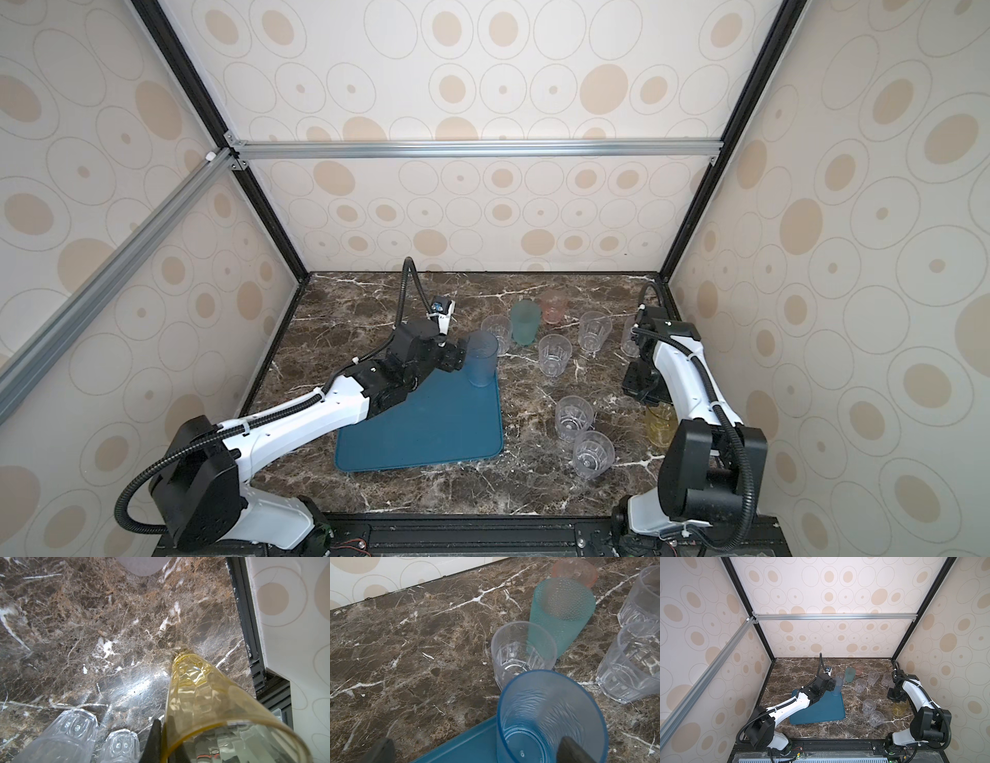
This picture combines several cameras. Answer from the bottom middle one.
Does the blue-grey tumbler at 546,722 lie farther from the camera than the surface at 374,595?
no

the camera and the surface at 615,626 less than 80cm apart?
yes

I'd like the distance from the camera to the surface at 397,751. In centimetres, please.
That's 28.3cm.

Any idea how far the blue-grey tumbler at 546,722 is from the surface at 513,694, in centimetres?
About 8.5cm, straight-line.

